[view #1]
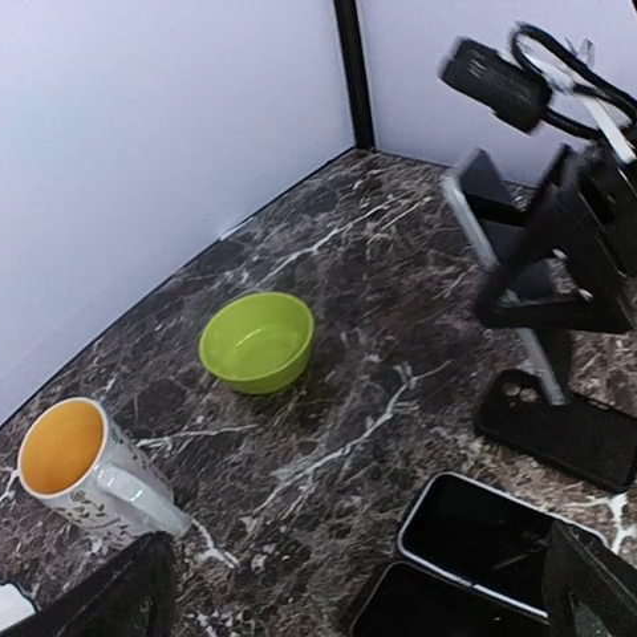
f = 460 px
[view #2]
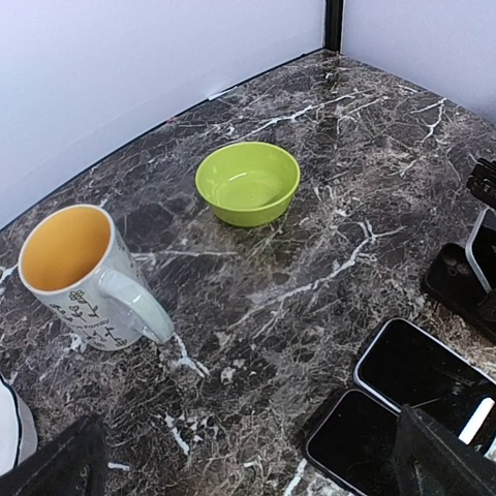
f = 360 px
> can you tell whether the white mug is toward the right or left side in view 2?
left
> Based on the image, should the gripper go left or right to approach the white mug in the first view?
left
